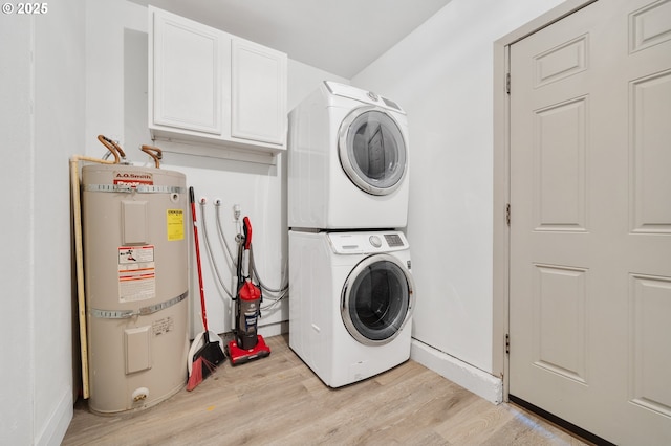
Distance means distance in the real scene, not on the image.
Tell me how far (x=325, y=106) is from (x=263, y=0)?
3.05 ft

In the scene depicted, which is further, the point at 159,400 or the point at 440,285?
the point at 440,285

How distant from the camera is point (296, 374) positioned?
180 centimetres

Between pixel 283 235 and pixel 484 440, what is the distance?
6.37ft

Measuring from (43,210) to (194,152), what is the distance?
1088 mm

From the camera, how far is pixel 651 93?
3.56ft

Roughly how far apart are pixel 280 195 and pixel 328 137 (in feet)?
3.20

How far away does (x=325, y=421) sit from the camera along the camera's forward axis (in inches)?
53.9

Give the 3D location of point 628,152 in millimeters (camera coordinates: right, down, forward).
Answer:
(1272, -307, 1143)

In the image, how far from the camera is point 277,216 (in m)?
2.44

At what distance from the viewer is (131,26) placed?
6.16ft

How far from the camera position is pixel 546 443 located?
1233 millimetres

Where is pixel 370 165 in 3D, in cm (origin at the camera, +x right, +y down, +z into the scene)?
(24, -39, 180)

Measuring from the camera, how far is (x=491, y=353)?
5.22 feet

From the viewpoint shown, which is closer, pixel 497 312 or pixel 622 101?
pixel 622 101

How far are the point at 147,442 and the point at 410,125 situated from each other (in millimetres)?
2527

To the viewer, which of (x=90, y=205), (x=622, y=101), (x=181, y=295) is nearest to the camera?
(x=622, y=101)

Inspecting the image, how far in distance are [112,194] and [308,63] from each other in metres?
2.10

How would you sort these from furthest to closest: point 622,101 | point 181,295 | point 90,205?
point 181,295 → point 90,205 → point 622,101

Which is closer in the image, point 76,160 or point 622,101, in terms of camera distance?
point 622,101

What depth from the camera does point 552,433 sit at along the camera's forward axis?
1.29 metres

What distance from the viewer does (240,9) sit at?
191 cm

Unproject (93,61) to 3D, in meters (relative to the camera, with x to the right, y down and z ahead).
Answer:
(-1.64, -1.10, 1.79)
